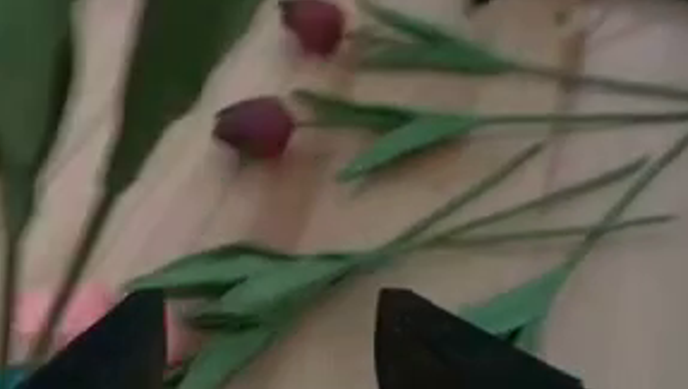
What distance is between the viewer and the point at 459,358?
85mm

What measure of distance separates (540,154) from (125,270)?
247mm

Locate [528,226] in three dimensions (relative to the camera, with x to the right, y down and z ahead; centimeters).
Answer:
(9.4, 1.7, 43.1)

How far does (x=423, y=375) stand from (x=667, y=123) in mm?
456

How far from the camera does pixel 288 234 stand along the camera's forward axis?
410 mm

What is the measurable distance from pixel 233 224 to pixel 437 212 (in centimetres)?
10.9

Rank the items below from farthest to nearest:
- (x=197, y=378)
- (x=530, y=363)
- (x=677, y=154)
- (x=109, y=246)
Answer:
(x=677, y=154), (x=109, y=246), (x=197, y=378), (x=530, y=363)

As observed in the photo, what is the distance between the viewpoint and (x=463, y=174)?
45.6 centimetres

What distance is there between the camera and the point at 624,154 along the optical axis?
1.575 ft

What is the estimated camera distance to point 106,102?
47.6cm

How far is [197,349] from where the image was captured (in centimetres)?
35.3

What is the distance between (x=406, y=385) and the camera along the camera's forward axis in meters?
0.096

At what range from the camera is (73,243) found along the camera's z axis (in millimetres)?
391

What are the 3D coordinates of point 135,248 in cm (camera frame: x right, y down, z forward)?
(-10.9, 2.8, 39.2)

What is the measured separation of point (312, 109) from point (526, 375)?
1.347ft

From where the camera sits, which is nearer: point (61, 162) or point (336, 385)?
point (336, 385)

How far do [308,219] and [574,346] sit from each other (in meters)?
0.141

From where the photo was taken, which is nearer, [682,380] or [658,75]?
[682,380]

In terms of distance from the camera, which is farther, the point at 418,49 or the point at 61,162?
the point at 418,49

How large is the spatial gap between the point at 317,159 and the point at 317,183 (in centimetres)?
2.0

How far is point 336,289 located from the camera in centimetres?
38.8

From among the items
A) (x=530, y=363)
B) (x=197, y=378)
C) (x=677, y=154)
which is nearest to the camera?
(x=530, y=363)

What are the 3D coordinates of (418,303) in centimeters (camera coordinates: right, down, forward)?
(0.9, 1.4, 10.4)
